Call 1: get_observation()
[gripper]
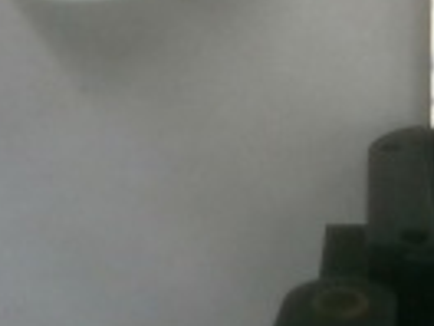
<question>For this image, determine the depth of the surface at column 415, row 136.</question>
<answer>9.2 centimetres</answer>
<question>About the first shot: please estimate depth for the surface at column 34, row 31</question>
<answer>11.8 centimetres</answer>
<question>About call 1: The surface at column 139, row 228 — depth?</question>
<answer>11.9 centimetres</answer>
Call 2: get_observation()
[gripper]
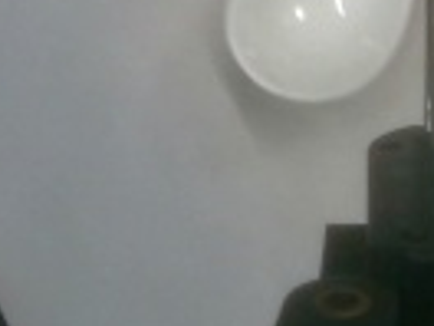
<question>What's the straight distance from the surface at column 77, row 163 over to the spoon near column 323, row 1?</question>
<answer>7.9 centimetres</answer>
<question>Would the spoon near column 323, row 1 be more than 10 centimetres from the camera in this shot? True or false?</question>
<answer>true</answer>
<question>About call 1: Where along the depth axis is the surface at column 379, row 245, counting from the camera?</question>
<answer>6.5 centimetres</answer>
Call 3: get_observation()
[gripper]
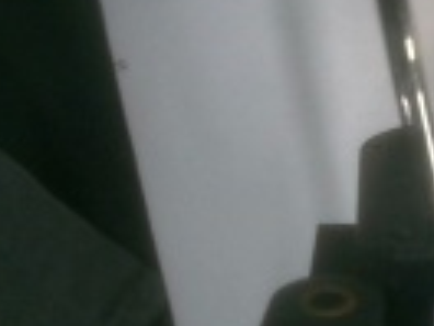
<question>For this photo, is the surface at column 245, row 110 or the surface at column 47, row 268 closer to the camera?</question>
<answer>the surface at column 245, row 110</answer>
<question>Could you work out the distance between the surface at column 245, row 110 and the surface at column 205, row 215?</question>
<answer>2.9 centimetres</answer>
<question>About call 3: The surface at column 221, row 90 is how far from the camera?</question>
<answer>19.1 centimetres</answer>
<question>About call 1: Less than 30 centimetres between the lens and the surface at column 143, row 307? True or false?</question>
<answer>true</answer>
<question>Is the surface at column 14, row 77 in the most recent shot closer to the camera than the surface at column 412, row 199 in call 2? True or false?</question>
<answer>false</answer>
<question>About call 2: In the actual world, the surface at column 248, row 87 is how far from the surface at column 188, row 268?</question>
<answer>5.1 centimetres</answer>
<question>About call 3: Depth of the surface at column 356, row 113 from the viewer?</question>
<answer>18.3 centimetres</answer>
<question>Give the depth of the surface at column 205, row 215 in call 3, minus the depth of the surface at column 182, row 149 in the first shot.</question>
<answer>7.5 centimetres</answer>
